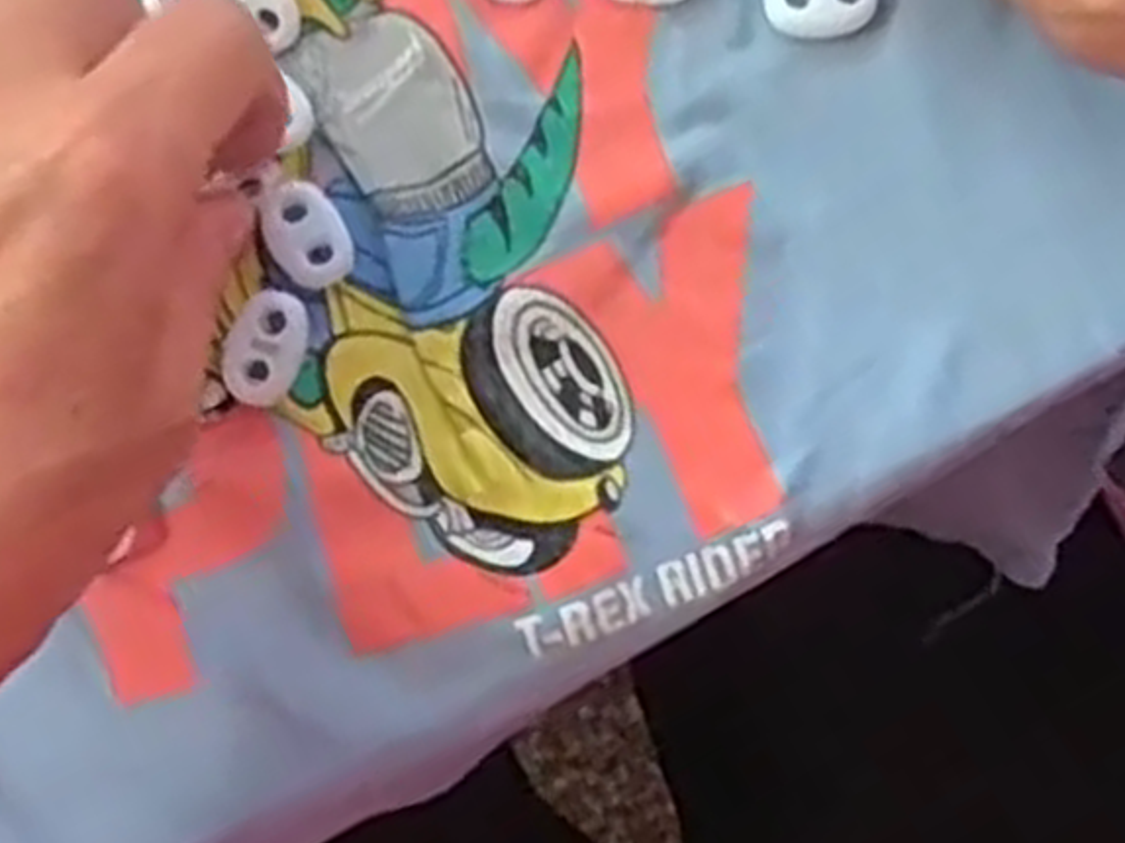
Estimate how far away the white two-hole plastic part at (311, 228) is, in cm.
29.9
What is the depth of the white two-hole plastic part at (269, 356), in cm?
29.4
